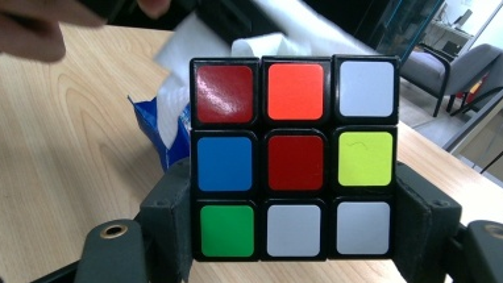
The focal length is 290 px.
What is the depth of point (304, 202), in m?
0.08
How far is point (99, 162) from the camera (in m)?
0.21
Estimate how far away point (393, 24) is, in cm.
174.2
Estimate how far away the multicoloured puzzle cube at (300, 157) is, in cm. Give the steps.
Physical size ≈ 5.7 cm
Edge pixels: (191, 157), (395, 157)
Size in pixels = 395 - 191 = 204 px
Distance from the camera = focal length * physical size / size in pixels = 290 * 5.7 / 204 = 8.1 cm
